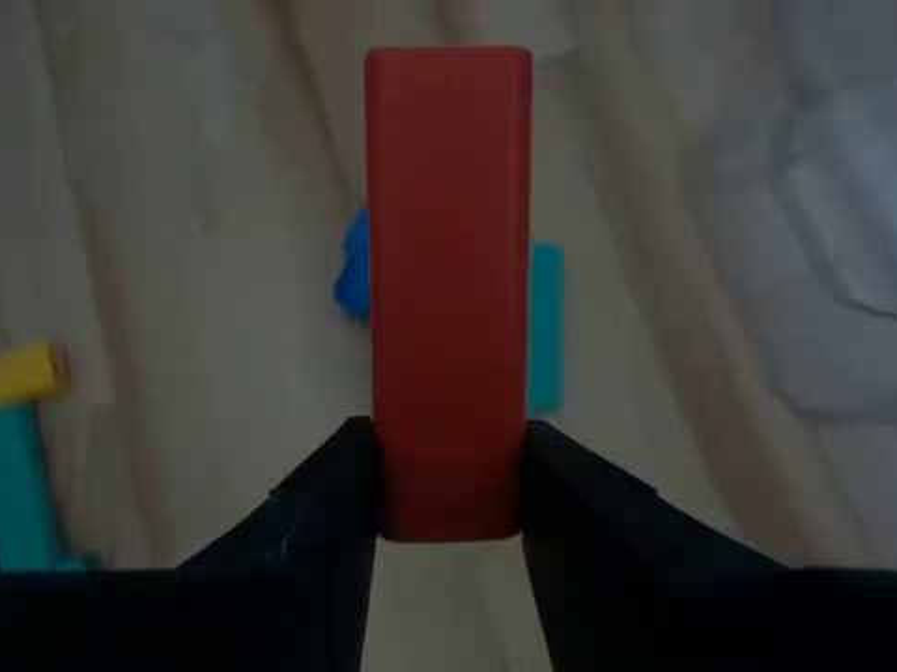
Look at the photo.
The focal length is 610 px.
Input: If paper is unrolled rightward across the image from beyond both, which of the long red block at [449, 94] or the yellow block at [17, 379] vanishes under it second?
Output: the long red block
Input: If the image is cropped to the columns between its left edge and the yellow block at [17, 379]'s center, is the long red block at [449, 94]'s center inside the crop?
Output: no
